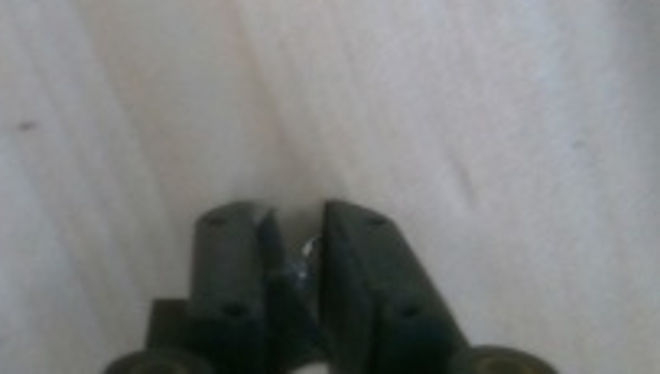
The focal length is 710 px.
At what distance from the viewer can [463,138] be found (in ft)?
0.355

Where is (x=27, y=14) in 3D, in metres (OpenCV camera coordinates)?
(-0.042, -0.024, 0.094)

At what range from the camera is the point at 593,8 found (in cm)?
10.5

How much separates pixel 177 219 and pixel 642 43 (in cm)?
7.1

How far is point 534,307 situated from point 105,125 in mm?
73

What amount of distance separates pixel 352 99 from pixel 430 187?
0.018 metres

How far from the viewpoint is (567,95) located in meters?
0.109

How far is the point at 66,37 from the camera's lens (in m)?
0.096

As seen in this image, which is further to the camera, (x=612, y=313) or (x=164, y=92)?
(x=612, y=313)

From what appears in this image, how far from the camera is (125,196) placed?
0.104 meters

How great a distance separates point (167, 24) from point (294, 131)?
0.078 ft

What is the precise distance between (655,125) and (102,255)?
8.5cm

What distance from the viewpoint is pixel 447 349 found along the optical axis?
7.5 centimetres

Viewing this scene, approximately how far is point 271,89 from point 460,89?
27 millimetres

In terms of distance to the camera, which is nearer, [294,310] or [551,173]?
[294,310]

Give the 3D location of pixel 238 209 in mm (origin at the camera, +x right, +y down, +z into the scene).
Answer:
(-13, 3, 102)

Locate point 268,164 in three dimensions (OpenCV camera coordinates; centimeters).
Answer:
(-0.9, -0.3, 10.5)

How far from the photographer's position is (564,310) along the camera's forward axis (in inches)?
4.68

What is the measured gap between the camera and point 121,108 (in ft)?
0.328

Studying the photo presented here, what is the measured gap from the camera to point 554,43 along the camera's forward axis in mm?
106
